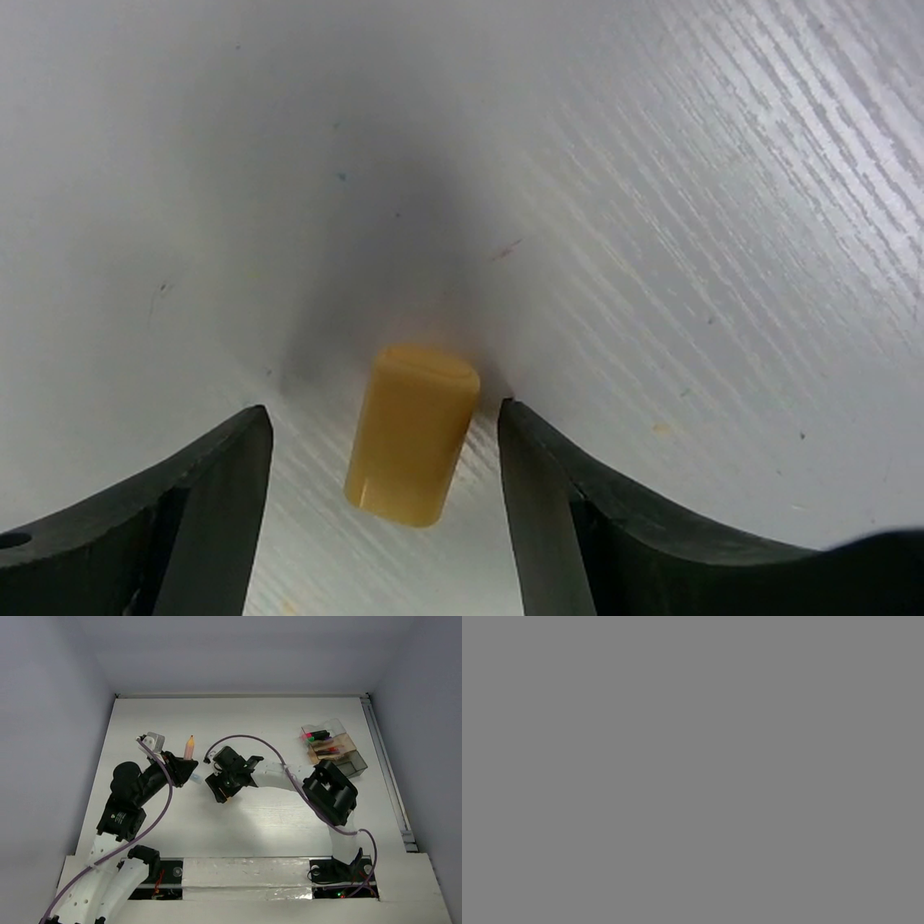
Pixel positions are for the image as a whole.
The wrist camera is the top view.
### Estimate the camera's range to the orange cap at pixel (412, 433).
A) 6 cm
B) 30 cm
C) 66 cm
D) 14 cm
D

